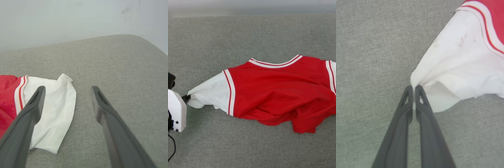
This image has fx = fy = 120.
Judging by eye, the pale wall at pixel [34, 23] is 45.3 centimetres from the camera.
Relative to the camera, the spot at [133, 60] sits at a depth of 30.3 centimetres.
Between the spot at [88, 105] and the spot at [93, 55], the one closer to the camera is the spot at [88, 105].
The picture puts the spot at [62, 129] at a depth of 17.4 centimetres.
